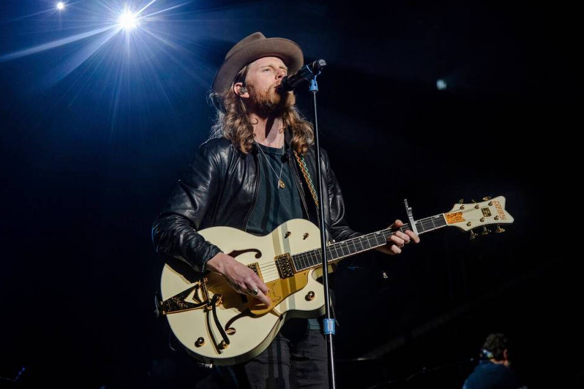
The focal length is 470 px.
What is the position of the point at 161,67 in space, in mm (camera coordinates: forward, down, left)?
(5160, -1406, 1437)

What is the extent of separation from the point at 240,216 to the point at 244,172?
0.29 m

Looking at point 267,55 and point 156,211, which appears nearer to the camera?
point 267,55

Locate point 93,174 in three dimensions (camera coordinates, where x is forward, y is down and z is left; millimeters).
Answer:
(5261, -228, 2237)

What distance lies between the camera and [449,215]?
2.93 meters

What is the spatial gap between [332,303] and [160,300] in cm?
91

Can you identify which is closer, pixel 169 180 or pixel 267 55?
pixel 267 55

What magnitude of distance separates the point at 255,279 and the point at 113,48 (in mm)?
3719

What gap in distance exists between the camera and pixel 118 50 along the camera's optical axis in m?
4.96

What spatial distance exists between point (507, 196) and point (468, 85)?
62.0 inches

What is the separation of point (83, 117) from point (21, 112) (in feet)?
1.91

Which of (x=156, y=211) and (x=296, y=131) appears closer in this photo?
(x=296, y=131)

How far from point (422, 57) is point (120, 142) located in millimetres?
3692

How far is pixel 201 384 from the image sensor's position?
5369 millimetres

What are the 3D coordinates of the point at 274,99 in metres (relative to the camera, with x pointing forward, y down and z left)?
(3.18, -0.65, 0.12)

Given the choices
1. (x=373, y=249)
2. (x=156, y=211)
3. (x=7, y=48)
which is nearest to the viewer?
(x=373, y=249)

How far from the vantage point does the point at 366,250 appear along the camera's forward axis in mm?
2757

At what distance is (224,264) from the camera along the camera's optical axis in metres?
2.33

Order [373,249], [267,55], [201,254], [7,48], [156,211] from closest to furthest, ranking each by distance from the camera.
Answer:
[201,254] → [373,249] → [267,55] → [7,48] → [156,211]

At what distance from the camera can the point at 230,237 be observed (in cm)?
259

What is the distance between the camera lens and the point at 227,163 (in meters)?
2.91

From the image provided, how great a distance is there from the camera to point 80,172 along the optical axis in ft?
17.0

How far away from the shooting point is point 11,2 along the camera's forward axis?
4.27 metres
